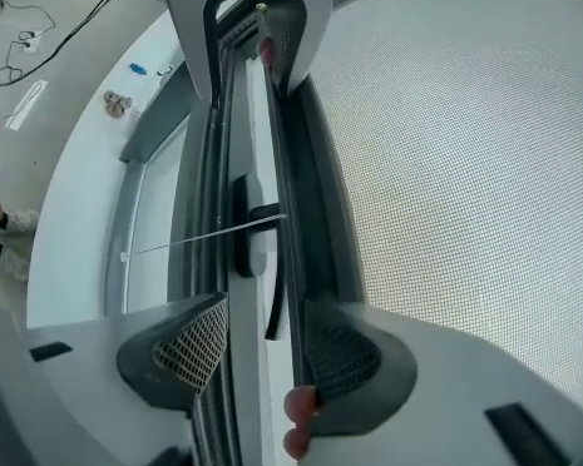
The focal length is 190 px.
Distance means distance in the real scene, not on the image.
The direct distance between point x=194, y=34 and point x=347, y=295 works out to 192 mm.
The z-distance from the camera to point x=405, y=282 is 151 mm.
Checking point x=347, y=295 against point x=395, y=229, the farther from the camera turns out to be point x=395, y=229.
